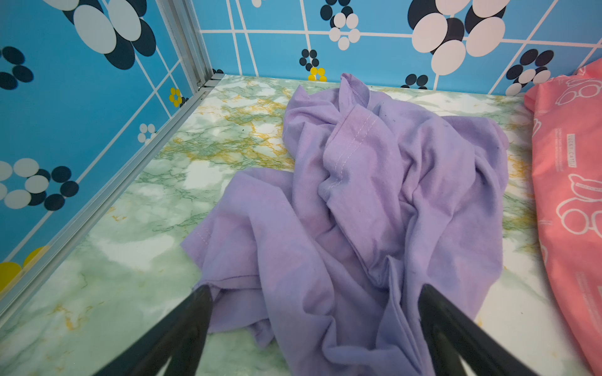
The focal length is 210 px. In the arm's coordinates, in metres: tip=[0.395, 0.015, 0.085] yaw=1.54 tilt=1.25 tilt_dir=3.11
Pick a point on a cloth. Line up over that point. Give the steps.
Cloth: pixel (318, 247)
Going straight down, the gripper lands at: (310, 320)
Gap right in the image ≈ 0.007 m
Gap up in the image ≈ 0.047 m
Image right, in the arm's axes = (cos(yaw), sin(yaw)) = (cos(1.54), sin(1.54)) = (0.031, 1.000)
Image up, in the arm's axes = (-sin(yaw), cos(yaw)) = (-1.000, 0.031)
Move = gap right * image right + gap up * image up = 0.007 * (0.031, 1.000) + 0.047 * (-1.000, 0.031) = (-0.047, 0.008) m
Goal = tip + move = (0.395, 0.015) + (-0.047, 0.008) = (0.348, 0.023) m
Distance to move = sqrt((-0.047)^2 + 0.008^2) = 0.048 m
Lined up already (within 0.02 m)? 0.048 >= 0.02, so no
